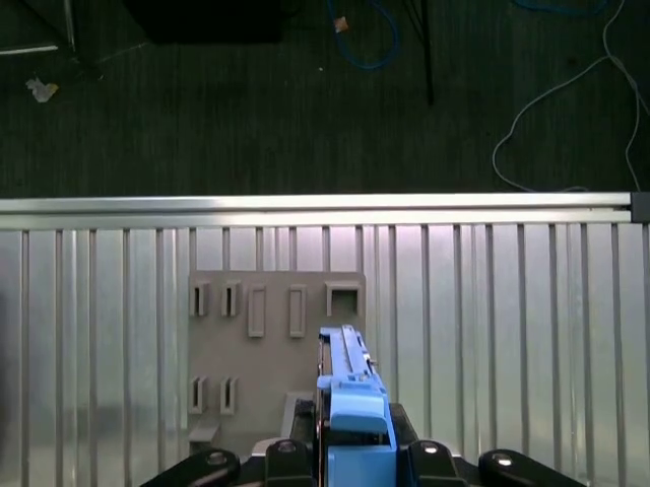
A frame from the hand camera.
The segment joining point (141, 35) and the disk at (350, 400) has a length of 153.7 cm.
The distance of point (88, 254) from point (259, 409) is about 27.2 cm.
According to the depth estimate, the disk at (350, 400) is 12.2 cm from the camera.
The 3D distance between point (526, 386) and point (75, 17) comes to 151.7 cm.
